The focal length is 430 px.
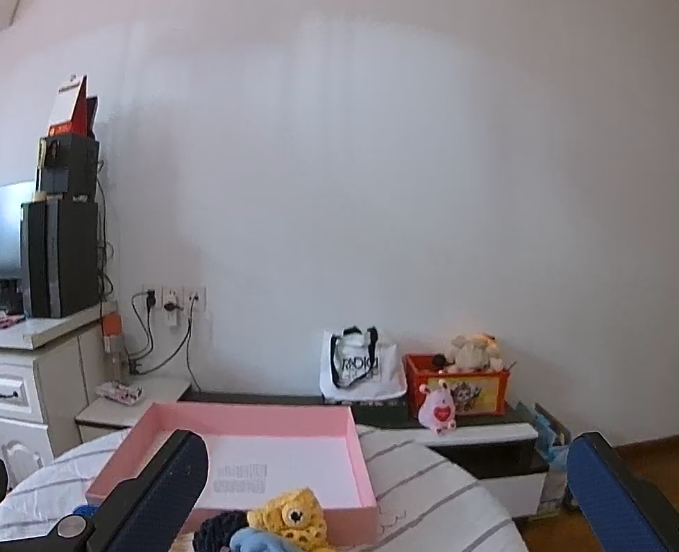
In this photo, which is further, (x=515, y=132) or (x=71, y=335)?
(x=515, y=132)

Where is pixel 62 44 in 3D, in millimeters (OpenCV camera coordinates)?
(-1292, -1080, 1443)

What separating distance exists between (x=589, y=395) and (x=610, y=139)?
1.169 metres

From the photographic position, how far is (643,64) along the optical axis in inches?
59.27

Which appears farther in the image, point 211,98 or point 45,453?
point 211,98

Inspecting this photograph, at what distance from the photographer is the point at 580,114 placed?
5.033 ft

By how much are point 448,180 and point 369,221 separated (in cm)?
33.7

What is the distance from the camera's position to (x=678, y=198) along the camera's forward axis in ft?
5.164

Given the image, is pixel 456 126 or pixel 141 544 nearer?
pixel 141 544

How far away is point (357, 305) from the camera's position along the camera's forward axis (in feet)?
5.152

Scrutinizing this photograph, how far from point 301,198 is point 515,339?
39.38 inches

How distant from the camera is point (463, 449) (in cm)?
123.8

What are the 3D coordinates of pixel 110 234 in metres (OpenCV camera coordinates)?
(-0.898, -0.177, 1.507)

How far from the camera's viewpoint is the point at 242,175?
151.6 cm

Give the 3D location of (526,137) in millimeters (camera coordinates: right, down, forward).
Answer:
(731, -569, 1540)

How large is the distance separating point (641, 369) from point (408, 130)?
5.077 feet

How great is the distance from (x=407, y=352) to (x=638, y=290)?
1.126 meters

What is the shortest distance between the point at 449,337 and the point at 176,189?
117.7 centimetres

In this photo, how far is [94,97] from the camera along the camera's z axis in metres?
1.314

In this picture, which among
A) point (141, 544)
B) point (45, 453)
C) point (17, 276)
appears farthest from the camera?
point (17, 276)

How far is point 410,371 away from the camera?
1.470 metres

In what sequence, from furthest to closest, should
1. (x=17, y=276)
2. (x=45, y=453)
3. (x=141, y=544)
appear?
(x=17, y=276)
(x=45, y=453)
(x=141, y=544)

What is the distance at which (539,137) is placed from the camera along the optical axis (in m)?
1.540
